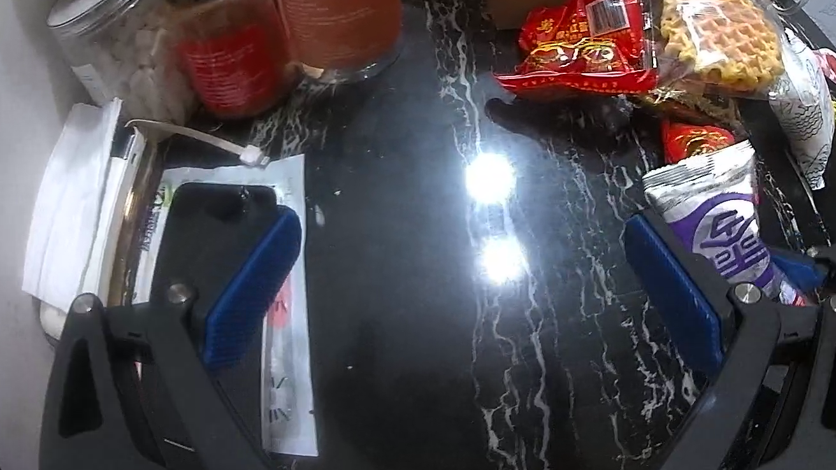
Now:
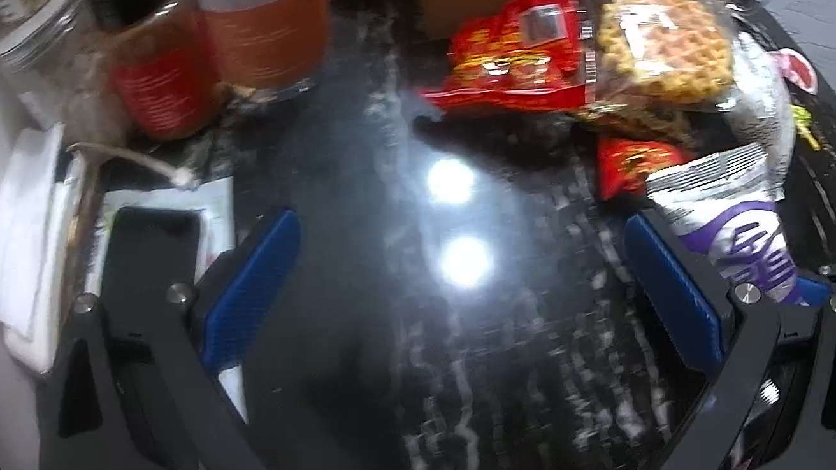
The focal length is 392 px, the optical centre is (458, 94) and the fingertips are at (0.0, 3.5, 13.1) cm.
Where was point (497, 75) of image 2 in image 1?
[570, 60]
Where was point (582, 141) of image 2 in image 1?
[645, 126]
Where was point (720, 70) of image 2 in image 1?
[770, 60]
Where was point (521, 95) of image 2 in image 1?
[594, 77]
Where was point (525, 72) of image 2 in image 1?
[594, 58]
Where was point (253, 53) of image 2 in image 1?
[330, 33]
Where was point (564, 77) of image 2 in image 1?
[630, 63]
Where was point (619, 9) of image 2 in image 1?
[677, 2]
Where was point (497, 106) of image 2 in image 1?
[570, 89]
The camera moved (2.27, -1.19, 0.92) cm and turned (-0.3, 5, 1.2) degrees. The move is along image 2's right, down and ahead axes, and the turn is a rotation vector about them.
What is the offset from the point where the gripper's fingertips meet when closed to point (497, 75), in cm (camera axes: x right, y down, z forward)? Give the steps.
Same point in image 1: (570, 60)
Lens distortion: too large to triangulate
Depth by eye ≈ 21.5 cm
Right of the camera = (x - centre x) · depth / focal length = (497 - 458) · 21.5 / 392 = 2.1 cm
Down from the camera = (y - centre y) · depth / focal length = (75 - 94) · 21.5 / 392 = -1.0 cm
Offset = (right, down, depth) - fingertips = (2.1, -1.0, 21.5) - (0.0, 3.5, 13.1) = (2.1, -4.5, 8.4) cm
Is that point where the fingertips would close? no
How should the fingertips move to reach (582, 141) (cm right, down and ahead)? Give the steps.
Same point in image 1: (645, 126)
Lens distortion: too large to triangulate
Depth by eye ≈ 23.5 cm
Right of the camera ≈ 7.8 cm
Down from the camera ≈ 2.9 cm
Offset = (right, down, depth) - fingertips = (7.8, 2.9, 23.5) - (0.0, 3.5, 13.1) = (7.8, -0.6, 10.4) cm
Is that point where the fingertips would close? no
